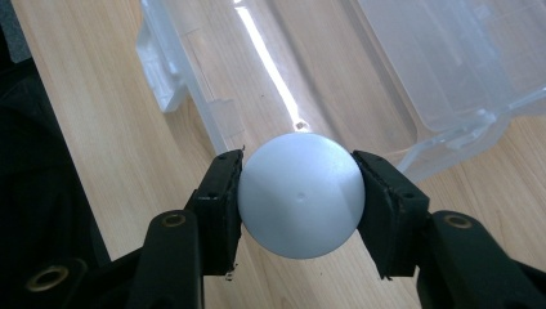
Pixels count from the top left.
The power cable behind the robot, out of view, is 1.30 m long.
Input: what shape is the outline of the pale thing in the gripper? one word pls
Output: Round
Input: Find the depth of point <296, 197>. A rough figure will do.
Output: 0.08 m
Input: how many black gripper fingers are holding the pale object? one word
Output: Two
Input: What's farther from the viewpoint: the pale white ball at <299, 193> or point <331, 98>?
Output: point <331, 98>
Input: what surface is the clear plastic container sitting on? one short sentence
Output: It's sitting on a light wood-grain surface.
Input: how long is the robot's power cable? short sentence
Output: The power cable is 1.30 m long.
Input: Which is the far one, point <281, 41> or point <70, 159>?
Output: point <70, 159>
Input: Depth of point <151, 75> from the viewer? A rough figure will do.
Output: 0.23 m
